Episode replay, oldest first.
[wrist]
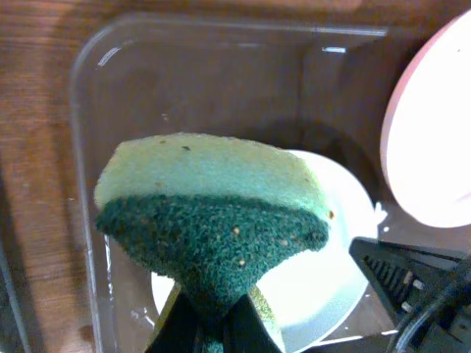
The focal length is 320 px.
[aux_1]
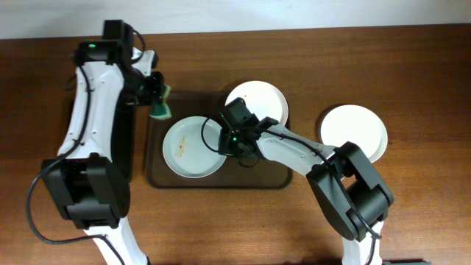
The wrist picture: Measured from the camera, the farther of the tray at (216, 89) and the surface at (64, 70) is the tray at (216, 89).
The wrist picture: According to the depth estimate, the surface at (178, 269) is 71 mm from the camera.
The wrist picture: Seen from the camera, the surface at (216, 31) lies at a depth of 215 mm.
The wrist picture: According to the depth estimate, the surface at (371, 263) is 271 mm from the camera.
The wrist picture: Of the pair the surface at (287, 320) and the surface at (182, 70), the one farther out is the surface at (287, 320).
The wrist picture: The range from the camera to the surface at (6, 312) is 224 mm.
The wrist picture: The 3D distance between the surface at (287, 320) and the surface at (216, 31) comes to 251 mm.
